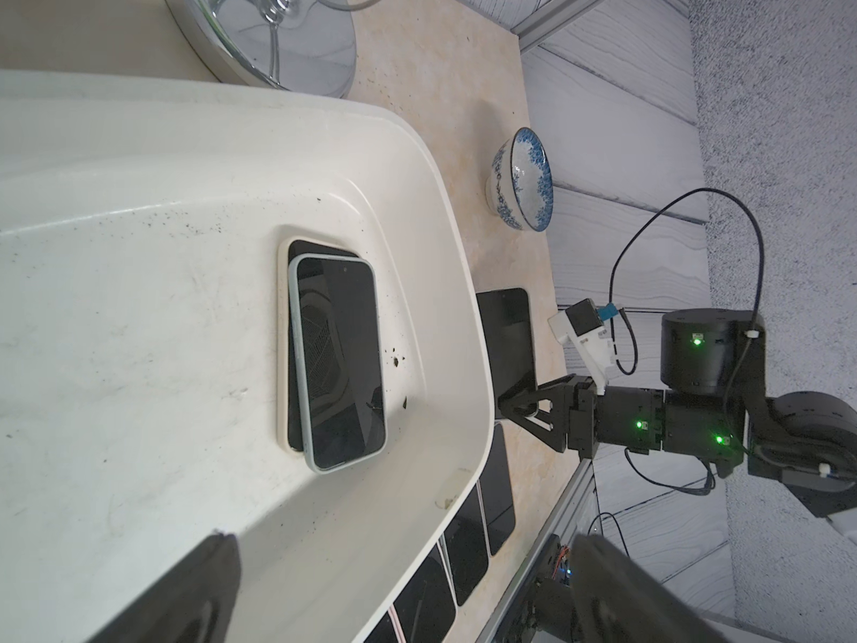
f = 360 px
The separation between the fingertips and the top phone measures 18.6 cm.
